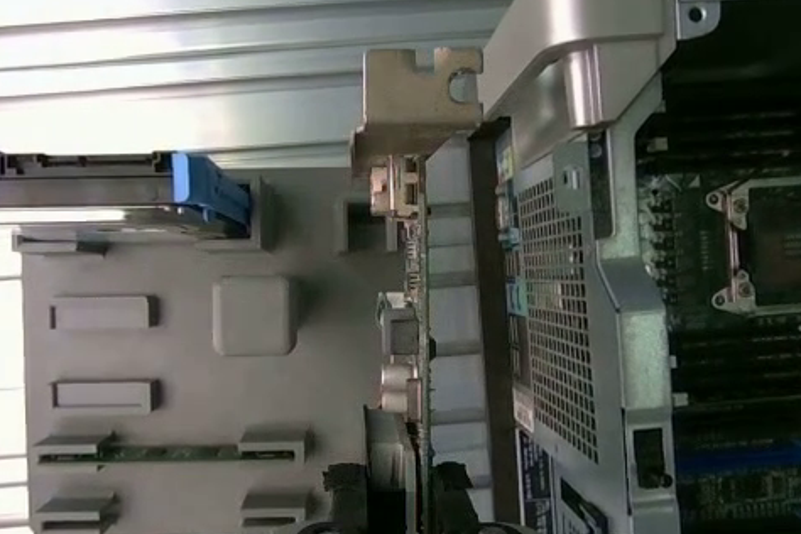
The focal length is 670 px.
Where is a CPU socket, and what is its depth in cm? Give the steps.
Location: (800, 232)
Opposite edges: (792, 177), (799, 311)
Size in the image = √((799 - 792)² + (311 - 177)²) = 134 px
Real size ≈ 7.4 cm
Distance from the camera = focal length · real size / size in the image = 670 · 7.4 / 134 = 37.0 cm
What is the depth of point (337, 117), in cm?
38.3
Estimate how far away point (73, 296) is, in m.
0.367
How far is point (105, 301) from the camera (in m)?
0.364
